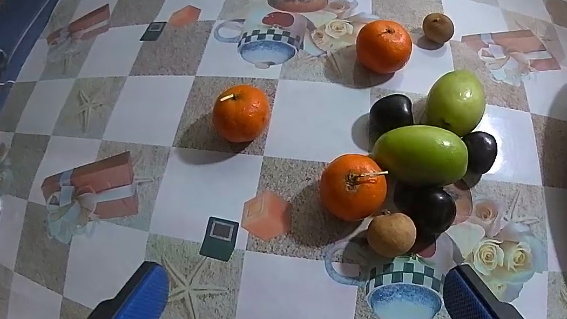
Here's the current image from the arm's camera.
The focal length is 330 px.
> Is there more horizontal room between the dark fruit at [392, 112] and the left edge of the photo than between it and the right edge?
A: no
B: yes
B
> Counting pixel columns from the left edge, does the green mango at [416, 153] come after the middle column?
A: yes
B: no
A
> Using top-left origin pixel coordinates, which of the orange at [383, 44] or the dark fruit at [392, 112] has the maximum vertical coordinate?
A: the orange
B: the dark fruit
B
